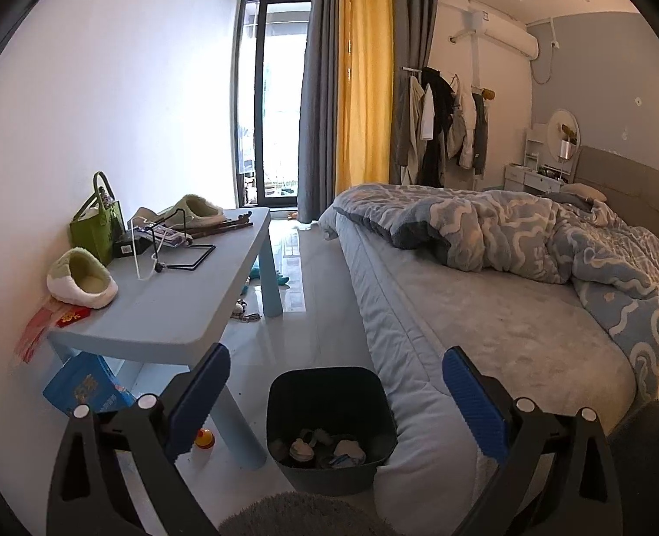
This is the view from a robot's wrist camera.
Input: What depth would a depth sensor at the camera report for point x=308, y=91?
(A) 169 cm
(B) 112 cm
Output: (A) 169 cm
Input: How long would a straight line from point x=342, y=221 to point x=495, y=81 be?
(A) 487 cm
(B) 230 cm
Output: (B) 230 cm
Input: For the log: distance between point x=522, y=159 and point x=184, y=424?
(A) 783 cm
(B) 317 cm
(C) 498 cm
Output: (B) 317 cm
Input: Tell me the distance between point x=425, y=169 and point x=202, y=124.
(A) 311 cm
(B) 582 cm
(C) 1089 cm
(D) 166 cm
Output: (D) 166 cm
